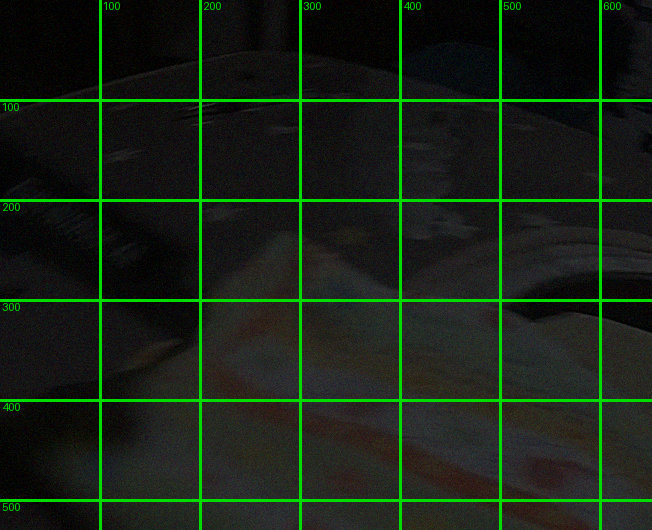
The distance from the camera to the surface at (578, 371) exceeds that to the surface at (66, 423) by 34 millimetres.
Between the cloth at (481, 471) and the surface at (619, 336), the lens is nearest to the cloth at (481, 471).
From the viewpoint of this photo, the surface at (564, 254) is 378 millimetres away.
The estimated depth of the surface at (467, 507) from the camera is 185 millimetres.
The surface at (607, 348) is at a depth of 293 millimetres.
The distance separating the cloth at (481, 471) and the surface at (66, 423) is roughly 132 millimetres.
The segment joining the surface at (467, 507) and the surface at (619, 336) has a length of 159 millimetres.
